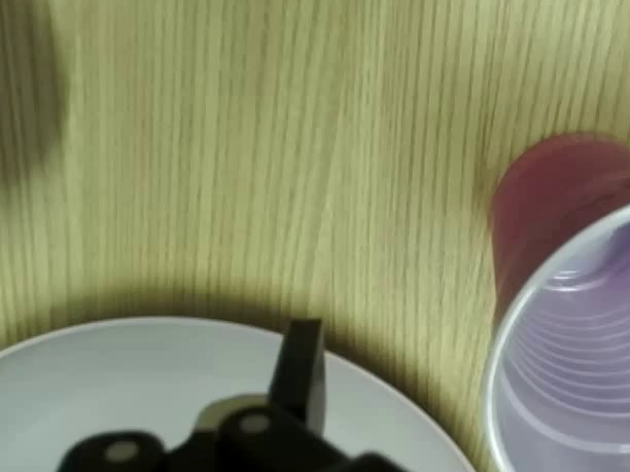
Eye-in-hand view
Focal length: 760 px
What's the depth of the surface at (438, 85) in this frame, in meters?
The surface at (438, 85) sits 0.252m from the camera.
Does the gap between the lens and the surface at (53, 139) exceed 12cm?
Yes
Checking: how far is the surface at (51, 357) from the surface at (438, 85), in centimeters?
Straight-line distance, the surface at (51, 357) to the surface at (438, 85): 17.7cm.
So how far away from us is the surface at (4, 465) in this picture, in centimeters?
The depth of the surface at (4, 465) is 31.7cm.
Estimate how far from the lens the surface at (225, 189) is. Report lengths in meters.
The surface at (225, 189) appears at a camera distance of 0.272m.
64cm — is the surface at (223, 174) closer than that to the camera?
Yes
